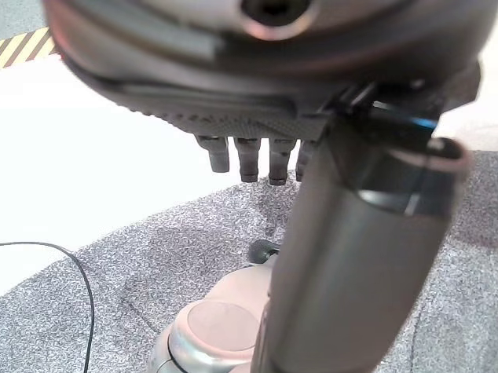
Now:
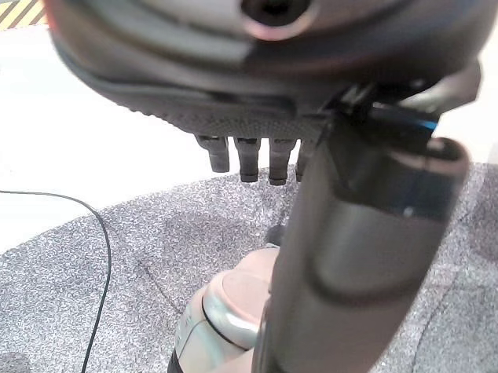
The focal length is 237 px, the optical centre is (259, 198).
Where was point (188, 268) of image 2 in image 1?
[174, 297]
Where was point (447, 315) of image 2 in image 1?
[437, 304]
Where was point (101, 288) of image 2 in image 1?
[87, 331]
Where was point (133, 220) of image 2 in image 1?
[110, 257]
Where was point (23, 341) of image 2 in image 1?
out of view
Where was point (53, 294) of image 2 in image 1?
[39, 344]
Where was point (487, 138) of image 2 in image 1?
[449, 125]
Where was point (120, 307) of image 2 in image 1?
[109, 348]
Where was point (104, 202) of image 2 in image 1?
[80, 244]
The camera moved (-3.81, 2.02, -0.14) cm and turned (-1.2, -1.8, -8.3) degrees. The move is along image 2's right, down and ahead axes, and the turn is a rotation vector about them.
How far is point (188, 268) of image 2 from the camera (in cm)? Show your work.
Same point in image 1: (174, 297)
Lens distortion: small
Without the rotation = (174, 297) rotated by (1.2, 1.8, 8.3) degrees = (170, 278)
Disparity in x = 170 - 188 = -18 px
Pixels from centre = 170 - 259 = -89 px
Depth = (focal length * move right - pixels from centre * move ahead) / disparity = (237 * (-3.81) - (-89) * (-0.14)) / (-18) = (-902.97 - 12.46) / (-18) = -915.43 / (-18) = 50.9 cm
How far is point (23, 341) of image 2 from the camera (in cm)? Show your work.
Same point in image 1: out of view, so can't triangulate
Depth by eye ≈ 50.0 cm
